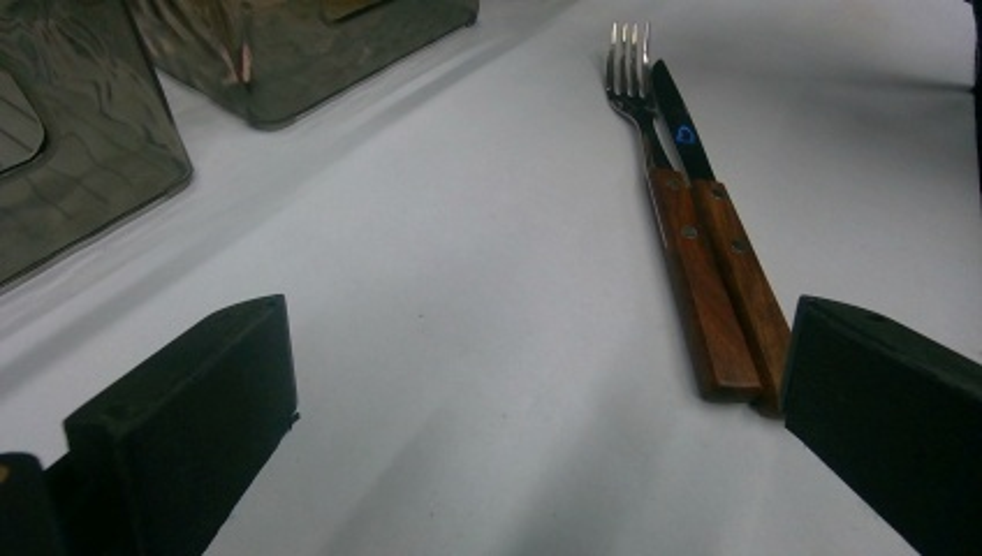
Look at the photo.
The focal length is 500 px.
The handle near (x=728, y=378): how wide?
About 0.6 inches, judging by the image.

